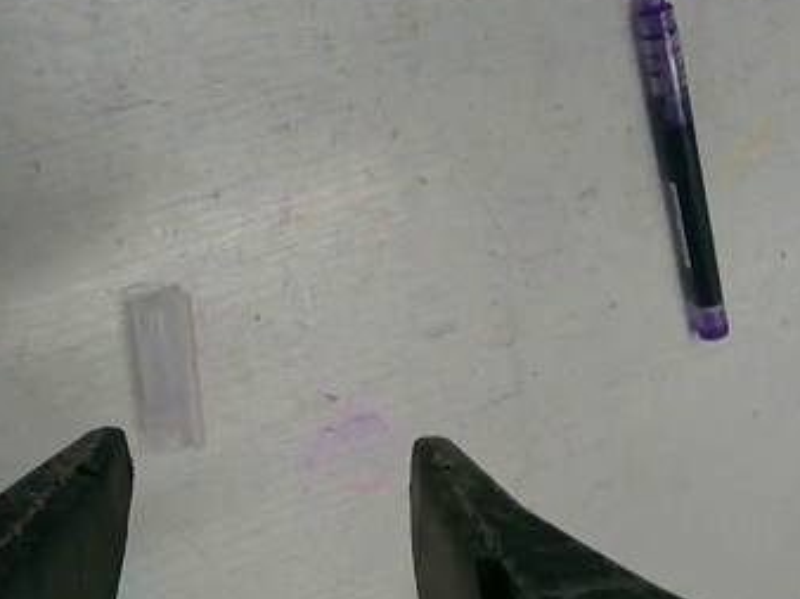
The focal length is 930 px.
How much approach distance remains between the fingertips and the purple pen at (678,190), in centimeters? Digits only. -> 13.2
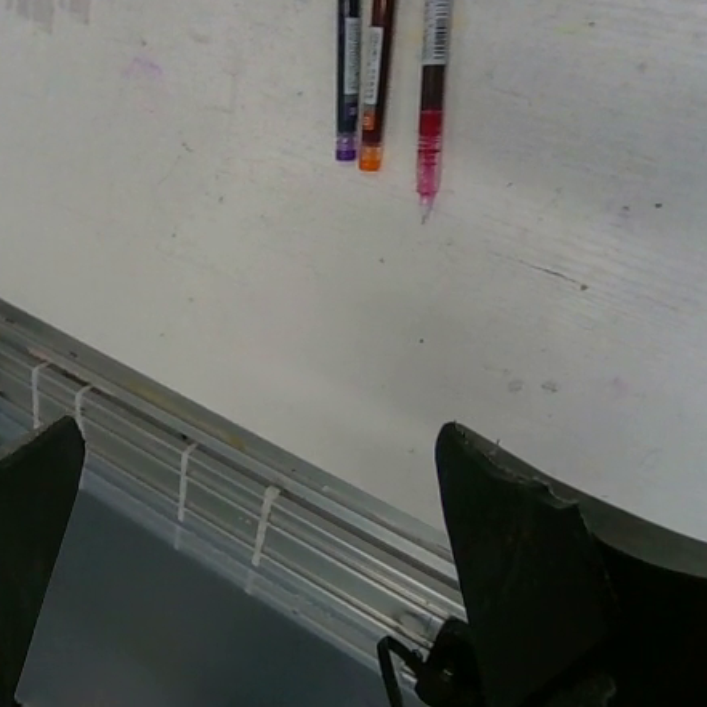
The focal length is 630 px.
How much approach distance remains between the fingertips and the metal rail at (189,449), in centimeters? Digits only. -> 14.5
